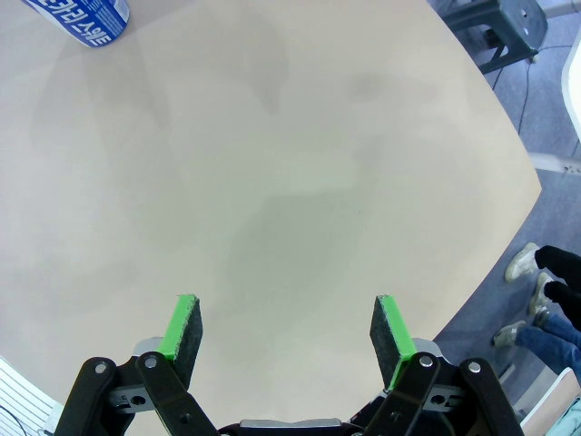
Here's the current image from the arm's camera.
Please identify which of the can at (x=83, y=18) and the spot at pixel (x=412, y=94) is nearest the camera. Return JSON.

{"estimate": "can at (x=83, y=18)"}

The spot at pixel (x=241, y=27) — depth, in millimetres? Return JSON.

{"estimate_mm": 235}

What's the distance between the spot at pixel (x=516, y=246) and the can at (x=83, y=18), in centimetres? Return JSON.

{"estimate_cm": 190.4}

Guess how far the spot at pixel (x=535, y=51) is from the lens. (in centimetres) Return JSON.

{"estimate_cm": 80.3}

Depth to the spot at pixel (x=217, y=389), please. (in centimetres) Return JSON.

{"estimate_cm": 30.7}

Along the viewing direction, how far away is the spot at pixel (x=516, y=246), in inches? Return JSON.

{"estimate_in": 58.0}

